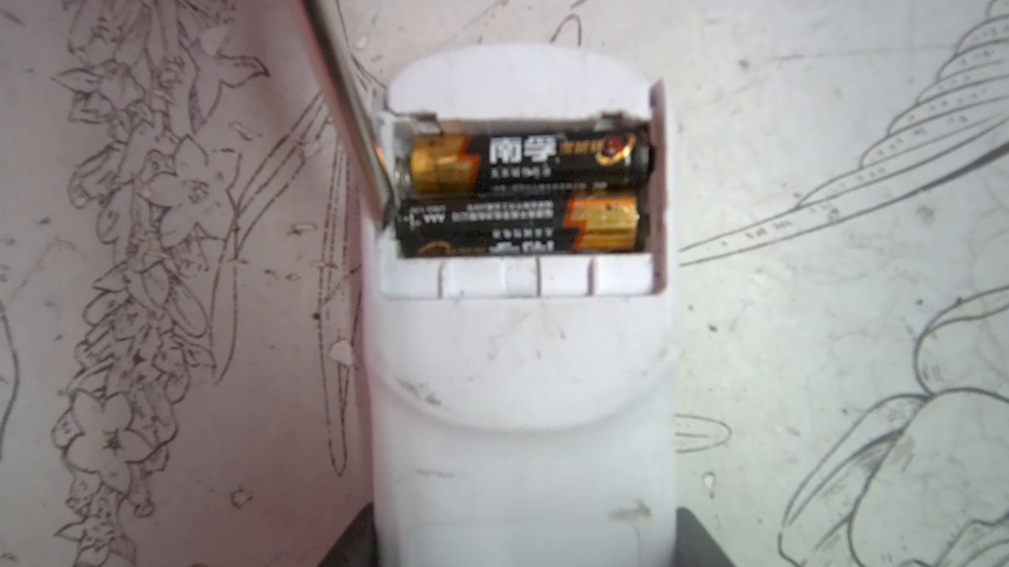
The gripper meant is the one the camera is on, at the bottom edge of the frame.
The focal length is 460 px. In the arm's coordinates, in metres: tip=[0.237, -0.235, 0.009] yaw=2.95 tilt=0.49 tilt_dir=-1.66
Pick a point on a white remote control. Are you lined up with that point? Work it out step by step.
White remote control: pixel (520, 427)
Where the gripper would land: (522, 539)
Offset right in the picture: about 0.001 m
Offset up in the picture: about 0.027 m
Picture right, in the arm's axes = (cos(yaw), sin(yaw)) = (cos(2.95), sin(2.95)) = (-0.982, 0.190)
Picture up, in the arm's axes = (-sin(yaw), cos(yaw)) = (-0.190, -0.982)
Move = offset right * picture right + offset up * picture up = 0.001 * (-0.982, 0.190) + 0.027 * (-0.190, -0.982) = (-0.006, -0.026) m
Target = tip + move = (0.237, -0.235) + (-0.006, -0.026) = (0.231, -0.261) m
Distance to move = sqrt((-0.006)^2 + (-0.026)^2) = 0.027 m
Lined up (within 0.02 m)? 0.027 >= 0.02, so no
